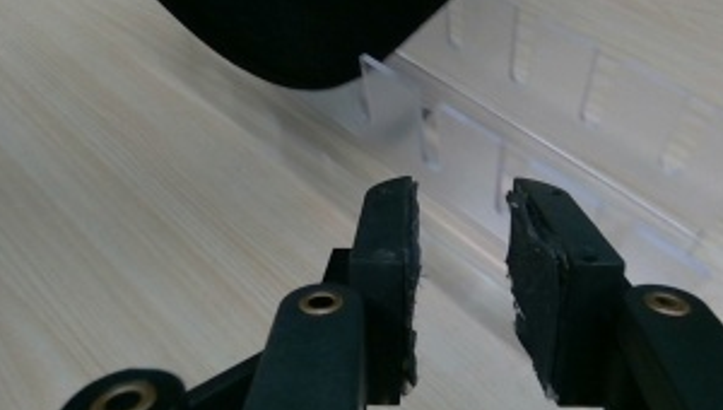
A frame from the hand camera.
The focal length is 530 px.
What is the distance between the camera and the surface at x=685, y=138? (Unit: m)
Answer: 0.201 meters
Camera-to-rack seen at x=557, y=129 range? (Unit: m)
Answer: 0.240 meters
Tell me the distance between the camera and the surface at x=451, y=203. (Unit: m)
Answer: 0.231 meters
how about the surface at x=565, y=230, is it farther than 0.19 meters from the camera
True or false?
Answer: false
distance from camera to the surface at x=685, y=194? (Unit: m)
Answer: 0.208 meters
